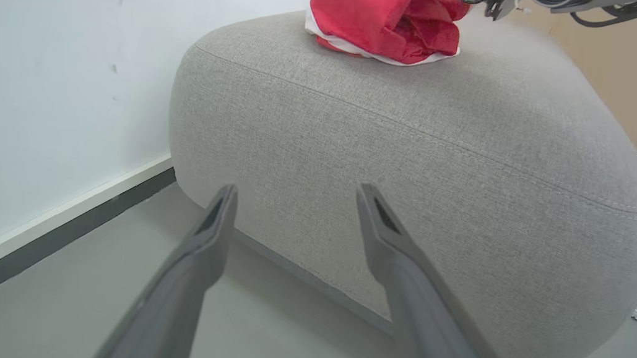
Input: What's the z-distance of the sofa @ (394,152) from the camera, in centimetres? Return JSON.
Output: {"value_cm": 28.1}
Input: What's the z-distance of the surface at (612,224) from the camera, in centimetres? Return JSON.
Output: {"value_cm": 24.1}
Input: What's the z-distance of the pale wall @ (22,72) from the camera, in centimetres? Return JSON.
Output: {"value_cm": 31.5}
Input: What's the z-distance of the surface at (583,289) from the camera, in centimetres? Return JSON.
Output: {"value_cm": 25.0}
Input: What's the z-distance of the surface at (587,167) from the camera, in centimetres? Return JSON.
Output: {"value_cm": 25.6}
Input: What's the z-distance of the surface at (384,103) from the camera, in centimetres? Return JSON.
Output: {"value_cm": 29.1}
